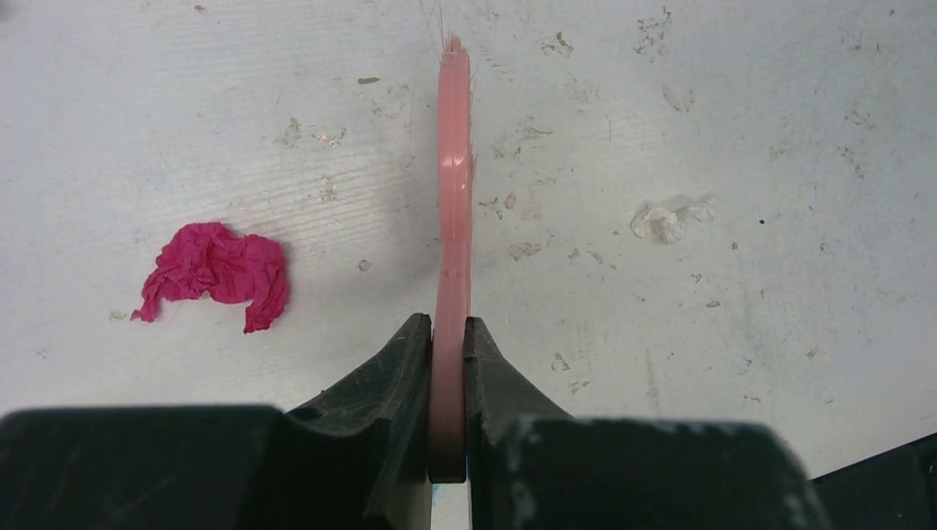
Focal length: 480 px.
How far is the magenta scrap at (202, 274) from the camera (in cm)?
25.2
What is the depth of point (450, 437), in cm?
11.5
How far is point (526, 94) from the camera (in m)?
0.30
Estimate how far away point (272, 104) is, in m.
0.27
